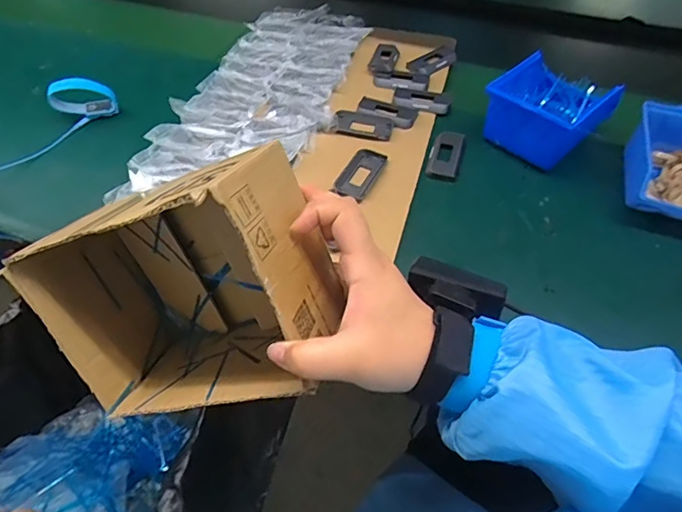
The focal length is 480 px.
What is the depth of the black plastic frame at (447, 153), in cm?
57.0
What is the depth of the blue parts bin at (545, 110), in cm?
57.7
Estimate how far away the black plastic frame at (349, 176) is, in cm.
55.0
